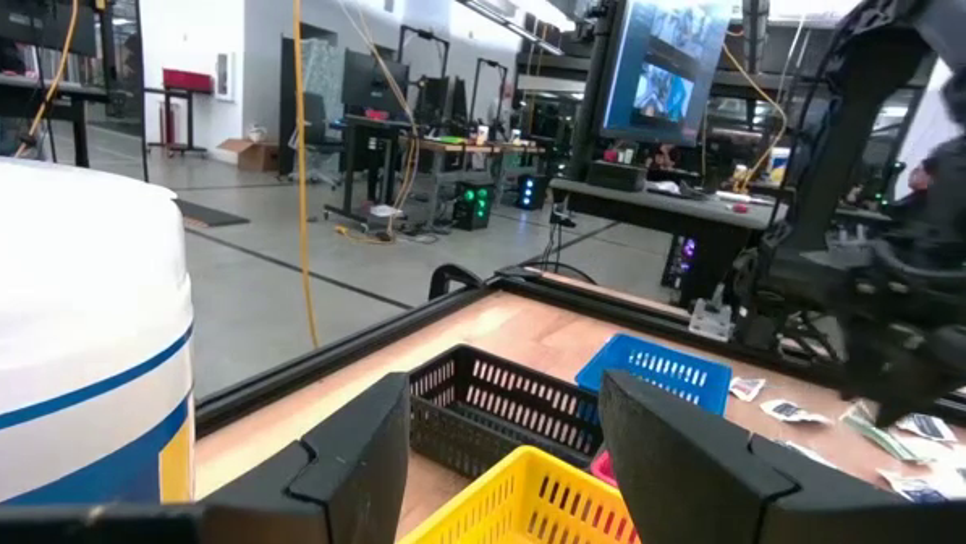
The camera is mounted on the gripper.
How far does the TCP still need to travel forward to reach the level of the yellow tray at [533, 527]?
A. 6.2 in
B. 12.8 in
A.
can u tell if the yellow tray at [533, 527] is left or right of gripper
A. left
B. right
B.
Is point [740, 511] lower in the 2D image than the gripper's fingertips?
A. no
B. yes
B.
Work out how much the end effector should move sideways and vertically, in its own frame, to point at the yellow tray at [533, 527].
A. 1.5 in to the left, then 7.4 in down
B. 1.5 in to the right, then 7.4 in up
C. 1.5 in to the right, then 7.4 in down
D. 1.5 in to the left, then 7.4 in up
C.
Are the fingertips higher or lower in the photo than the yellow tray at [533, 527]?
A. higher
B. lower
A.
